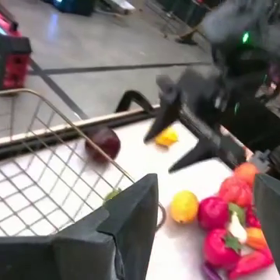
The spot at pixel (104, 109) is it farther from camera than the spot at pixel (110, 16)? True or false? false
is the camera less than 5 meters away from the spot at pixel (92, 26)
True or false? true
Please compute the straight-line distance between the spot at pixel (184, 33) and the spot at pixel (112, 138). 4.79 meters
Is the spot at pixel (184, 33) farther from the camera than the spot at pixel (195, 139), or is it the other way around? the spot at pixel (184, 33)
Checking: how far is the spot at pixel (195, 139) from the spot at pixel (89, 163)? 0.35 meters
